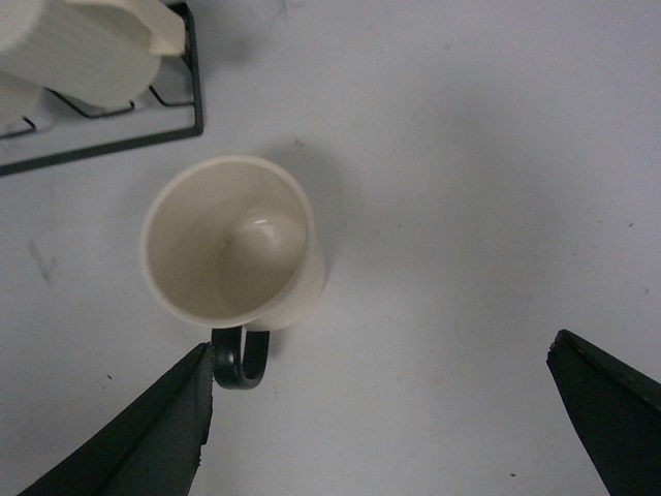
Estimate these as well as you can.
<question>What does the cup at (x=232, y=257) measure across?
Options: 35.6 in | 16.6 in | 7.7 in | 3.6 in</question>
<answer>3.6 in</answer>
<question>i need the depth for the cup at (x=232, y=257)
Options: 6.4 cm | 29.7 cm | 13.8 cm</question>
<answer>29.7 cm</answer>
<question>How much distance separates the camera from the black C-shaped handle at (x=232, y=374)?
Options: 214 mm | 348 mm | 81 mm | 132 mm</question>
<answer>214 mm</answer>
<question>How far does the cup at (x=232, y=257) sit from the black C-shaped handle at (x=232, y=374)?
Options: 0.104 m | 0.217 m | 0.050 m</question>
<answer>0.104 m</answer>
